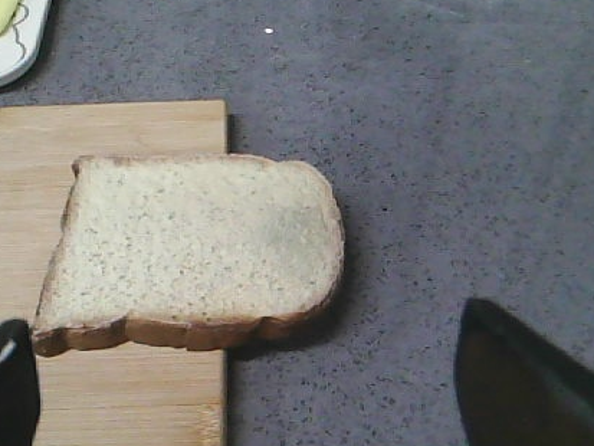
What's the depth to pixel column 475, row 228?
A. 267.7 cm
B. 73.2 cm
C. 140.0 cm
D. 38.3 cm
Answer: D
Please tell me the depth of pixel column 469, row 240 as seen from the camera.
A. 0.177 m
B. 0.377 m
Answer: B
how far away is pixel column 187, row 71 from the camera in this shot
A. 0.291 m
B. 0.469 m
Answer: B
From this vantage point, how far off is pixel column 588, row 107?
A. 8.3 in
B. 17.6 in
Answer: B
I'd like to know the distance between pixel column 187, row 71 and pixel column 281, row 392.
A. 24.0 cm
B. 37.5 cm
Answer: A
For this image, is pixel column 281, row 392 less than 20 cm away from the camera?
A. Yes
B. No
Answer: B
